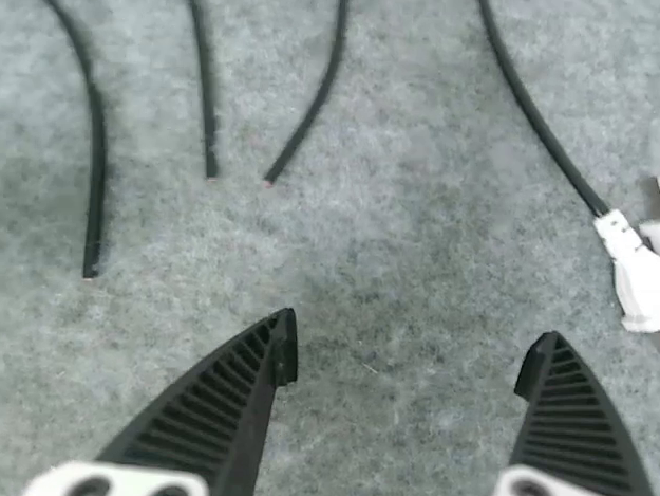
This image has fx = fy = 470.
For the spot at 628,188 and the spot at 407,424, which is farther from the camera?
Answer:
the spot at 628,188
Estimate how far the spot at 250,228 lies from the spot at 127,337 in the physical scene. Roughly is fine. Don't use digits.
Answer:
two inches
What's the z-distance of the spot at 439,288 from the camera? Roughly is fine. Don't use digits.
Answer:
six inches
